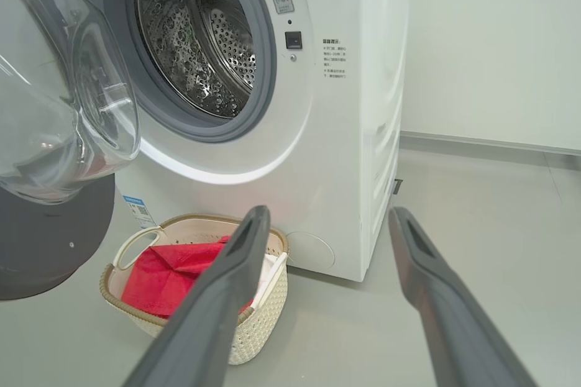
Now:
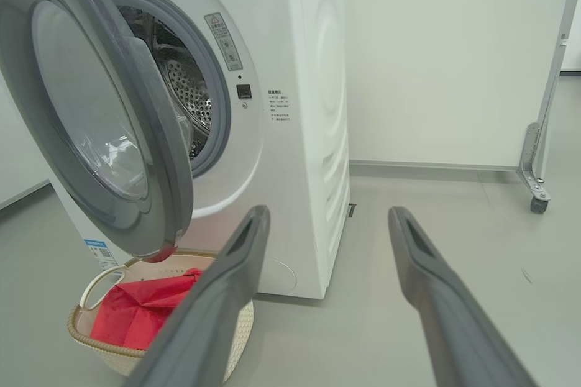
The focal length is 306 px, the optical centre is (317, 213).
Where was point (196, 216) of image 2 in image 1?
[231, 182]
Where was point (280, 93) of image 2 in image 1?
[337, 43]
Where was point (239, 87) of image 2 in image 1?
[288, 34]
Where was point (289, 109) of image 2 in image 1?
[346, 63]
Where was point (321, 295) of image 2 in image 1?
[360, 278]
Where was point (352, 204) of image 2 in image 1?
[398, 179]
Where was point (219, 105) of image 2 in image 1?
[264, 57]
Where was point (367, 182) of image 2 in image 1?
[417, 157]
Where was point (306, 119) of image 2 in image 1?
[364, 77]
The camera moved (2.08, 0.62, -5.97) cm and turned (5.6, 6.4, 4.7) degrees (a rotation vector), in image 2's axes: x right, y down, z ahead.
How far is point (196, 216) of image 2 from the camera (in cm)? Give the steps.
Same point in image 1: (231, 182)
Lens distortion: small
With the camera's turn undone = (231, 182) rotated by (-5.6, -6.4, -4.7) degrees = (192, 220)
Disparity in x = 192 - 196 = -4 px, too small to triangulate
Depth ≈ 60.3 cm
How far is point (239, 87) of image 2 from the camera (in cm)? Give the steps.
Same point in image 1: (288, 34)
Lens distortion: small
With the camera's turn undone = (288, 34) rotated by (-5.6, -6.4, -4.7) degrees = (242, 73)
Disparity in y = 73 - 87 = -14 px
Pixels from centre = 73 - 213 = -140 px
Depth = (focal length × move down - pixels from centre × move ahead) / disparity = (306 × 0.62 - (-140) × (-5.97)) / (-14) = (189.72 - 835.8) / (-14) = -646.08 / (-14) = 46.1 cm
